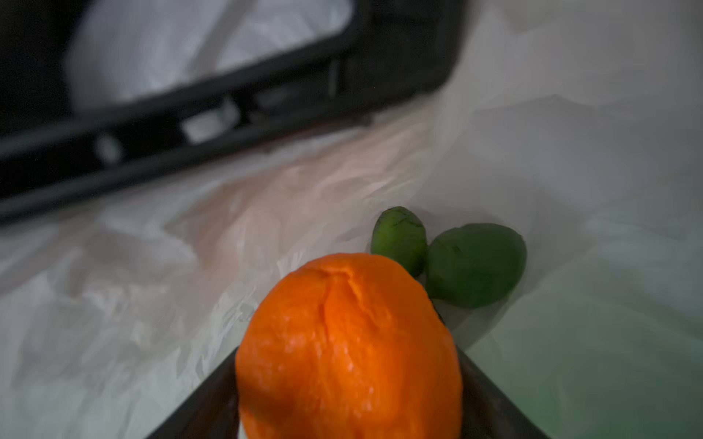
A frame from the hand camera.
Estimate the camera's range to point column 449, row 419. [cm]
7

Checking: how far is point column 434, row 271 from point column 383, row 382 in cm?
17

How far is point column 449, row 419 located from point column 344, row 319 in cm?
4

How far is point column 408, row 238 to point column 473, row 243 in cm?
6

